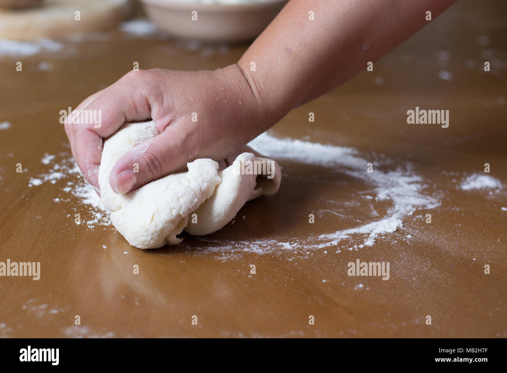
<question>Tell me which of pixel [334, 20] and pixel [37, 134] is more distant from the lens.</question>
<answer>pixel [37, 134]</answer>
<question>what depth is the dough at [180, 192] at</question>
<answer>~63.0 cm</answer>
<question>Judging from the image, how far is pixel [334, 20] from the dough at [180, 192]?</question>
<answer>~21.4 cm</answer>
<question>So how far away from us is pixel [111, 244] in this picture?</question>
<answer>~65.2 cm</answer>
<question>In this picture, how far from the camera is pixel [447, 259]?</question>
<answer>~64.3 cm</answer>
